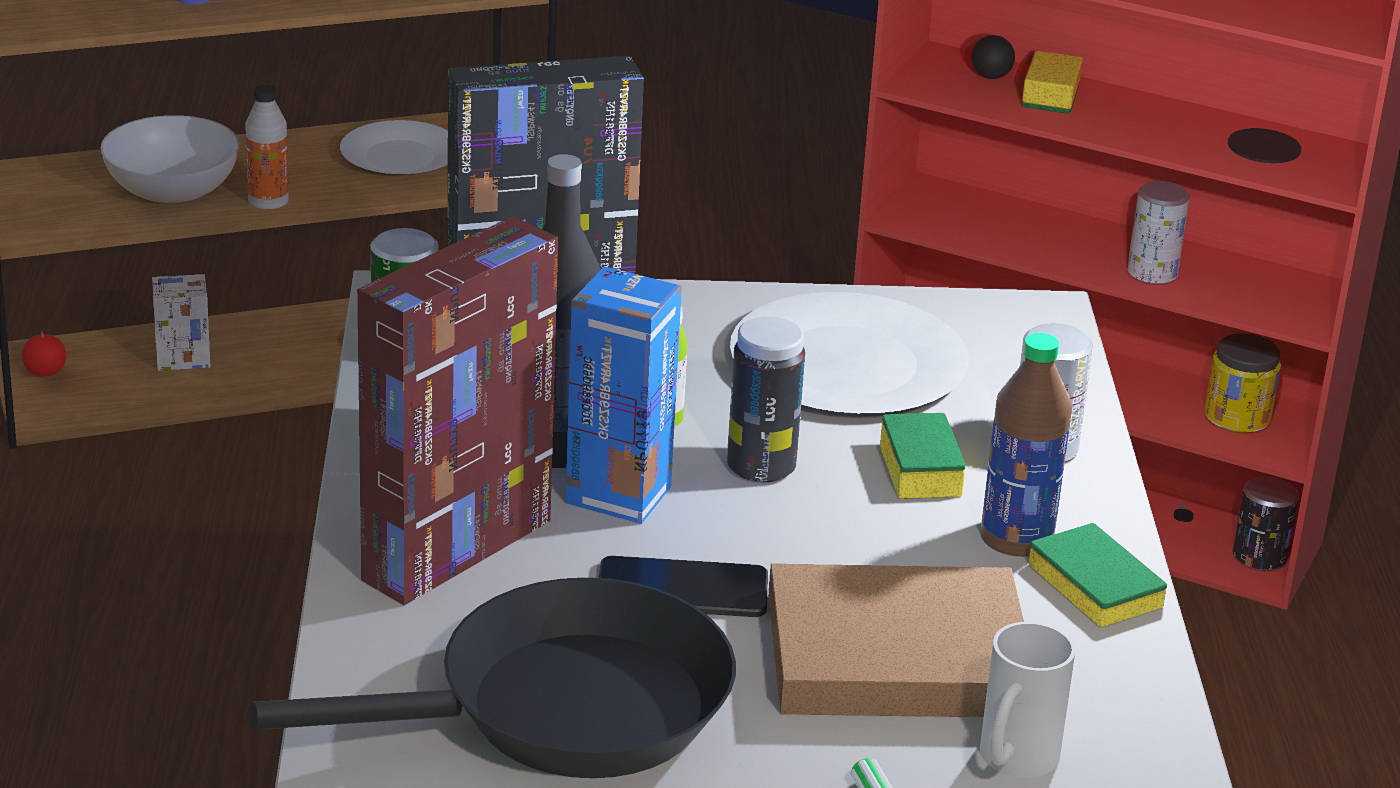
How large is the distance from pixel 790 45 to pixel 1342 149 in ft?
5.89

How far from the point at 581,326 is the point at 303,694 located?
16.27 inches

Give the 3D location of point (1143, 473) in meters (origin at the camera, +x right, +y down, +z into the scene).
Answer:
(0.624, 0.112, 4.045)

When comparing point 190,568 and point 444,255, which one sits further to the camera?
point 190,568

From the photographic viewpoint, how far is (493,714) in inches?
93.05

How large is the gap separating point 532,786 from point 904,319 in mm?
832

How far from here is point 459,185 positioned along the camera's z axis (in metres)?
2.78

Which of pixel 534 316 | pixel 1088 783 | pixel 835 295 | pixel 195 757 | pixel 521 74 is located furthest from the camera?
pixel 195 757

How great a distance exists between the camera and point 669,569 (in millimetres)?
2547

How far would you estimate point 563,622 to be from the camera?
2.46 m

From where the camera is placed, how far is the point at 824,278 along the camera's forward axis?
454.2 centimetres

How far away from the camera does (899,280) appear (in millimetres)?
4046

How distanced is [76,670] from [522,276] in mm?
1371

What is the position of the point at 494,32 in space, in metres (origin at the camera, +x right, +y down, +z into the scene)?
(-0.303, -0.532, 4.235)

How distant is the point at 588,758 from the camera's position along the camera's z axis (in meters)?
2.27

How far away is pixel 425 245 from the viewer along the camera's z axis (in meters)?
2.80

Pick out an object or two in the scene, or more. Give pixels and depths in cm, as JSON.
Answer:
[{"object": "pan", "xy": [562, 678], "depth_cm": 241.0}, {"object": "box", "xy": [887, 637], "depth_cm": 242.9}]

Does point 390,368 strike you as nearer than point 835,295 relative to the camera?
Yes
